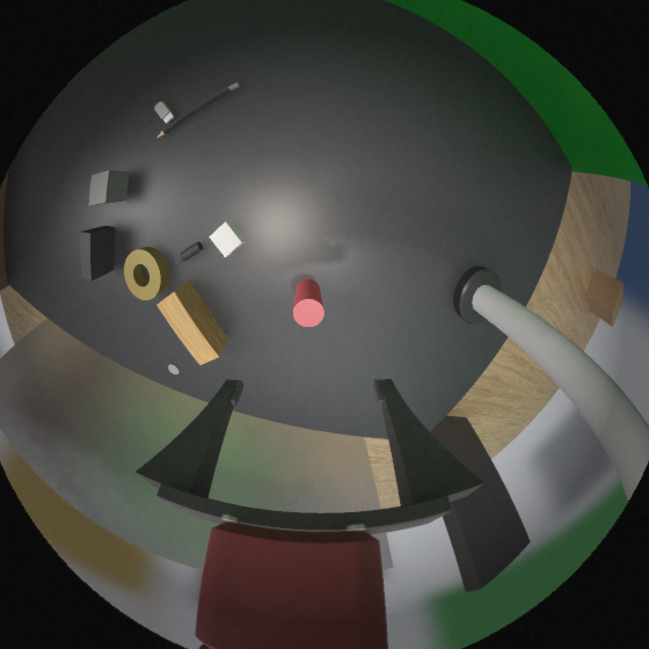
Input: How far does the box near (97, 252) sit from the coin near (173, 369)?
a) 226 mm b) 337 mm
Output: a)
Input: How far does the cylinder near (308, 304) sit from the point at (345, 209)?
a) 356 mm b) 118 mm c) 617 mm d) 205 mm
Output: b)
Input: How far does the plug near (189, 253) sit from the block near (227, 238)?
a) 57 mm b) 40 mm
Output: a)
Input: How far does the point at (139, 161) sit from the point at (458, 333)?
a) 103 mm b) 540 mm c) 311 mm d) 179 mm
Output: b)
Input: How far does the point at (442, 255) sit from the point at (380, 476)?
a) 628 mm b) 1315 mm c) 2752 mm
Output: c)
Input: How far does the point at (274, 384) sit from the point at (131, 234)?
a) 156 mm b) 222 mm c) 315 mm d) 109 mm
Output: c)
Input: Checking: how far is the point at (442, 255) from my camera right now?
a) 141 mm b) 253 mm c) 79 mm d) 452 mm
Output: b)
